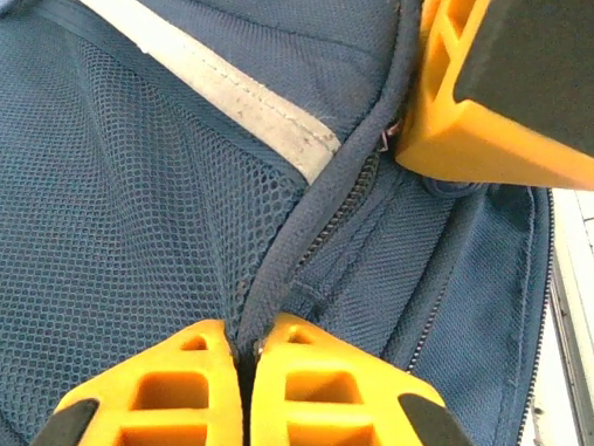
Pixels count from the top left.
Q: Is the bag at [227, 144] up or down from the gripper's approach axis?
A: up
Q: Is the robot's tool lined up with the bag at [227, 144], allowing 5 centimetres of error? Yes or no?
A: yes
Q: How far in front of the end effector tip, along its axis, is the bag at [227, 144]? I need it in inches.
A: 1.1 inches
